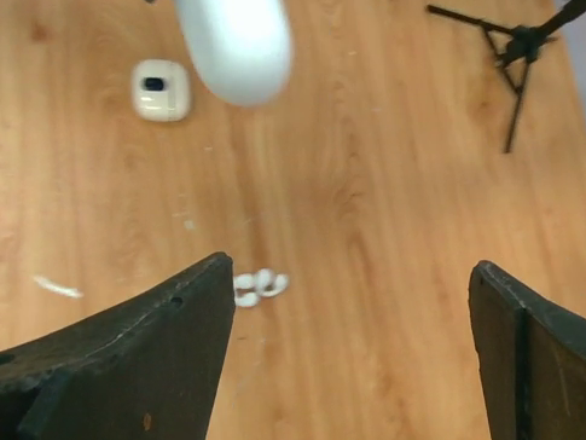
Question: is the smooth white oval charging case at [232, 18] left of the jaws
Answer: Yes.

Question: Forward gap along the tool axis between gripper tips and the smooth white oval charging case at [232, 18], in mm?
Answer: 45mm.

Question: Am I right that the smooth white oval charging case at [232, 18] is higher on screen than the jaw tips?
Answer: Yes.

